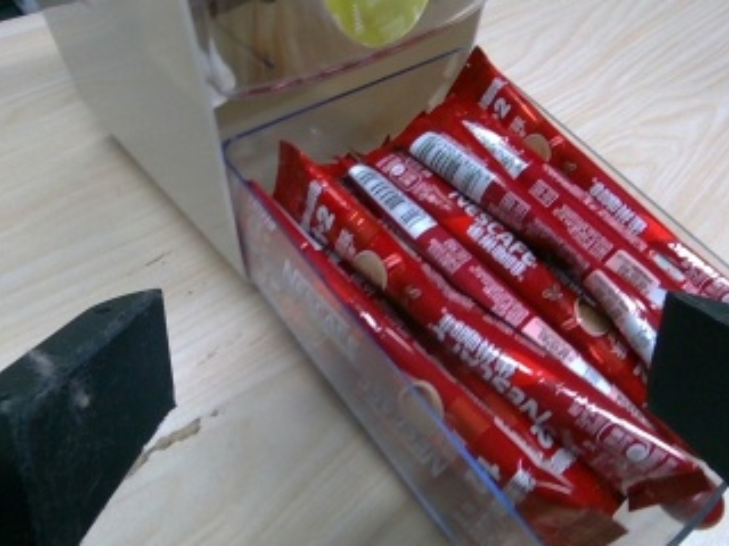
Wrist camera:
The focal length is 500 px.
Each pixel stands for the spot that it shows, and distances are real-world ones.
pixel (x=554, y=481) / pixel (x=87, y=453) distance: 10.1 cm
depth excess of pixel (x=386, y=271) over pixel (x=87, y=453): 8.0 cm
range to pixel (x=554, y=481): 11.7 cm
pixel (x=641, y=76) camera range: 36.1 cm
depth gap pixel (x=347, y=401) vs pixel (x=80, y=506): 11.5 cm
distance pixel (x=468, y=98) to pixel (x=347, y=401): 13.4 cm
